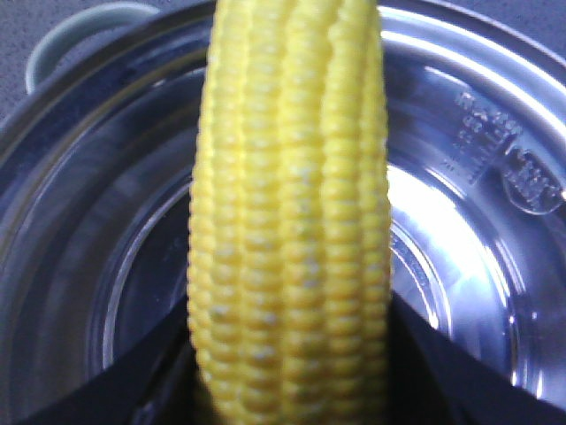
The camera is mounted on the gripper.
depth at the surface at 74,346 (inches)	6.8
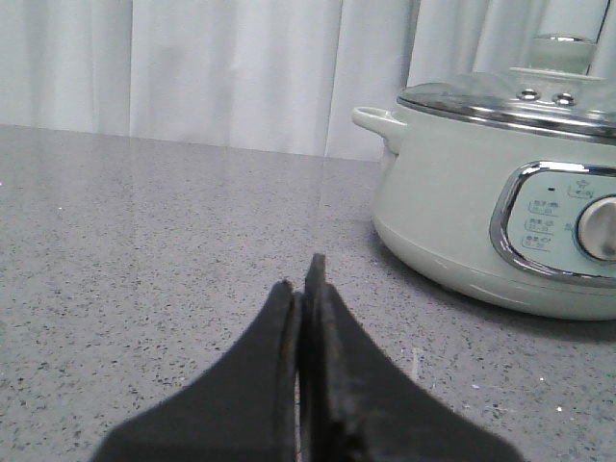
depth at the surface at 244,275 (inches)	13.9
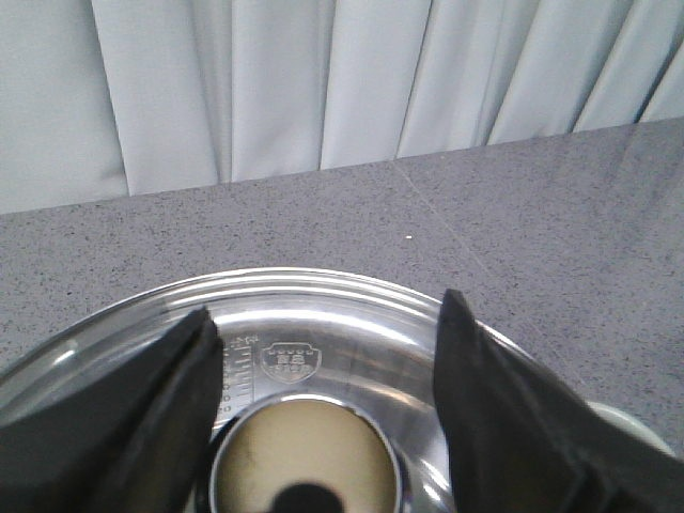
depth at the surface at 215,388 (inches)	4.1
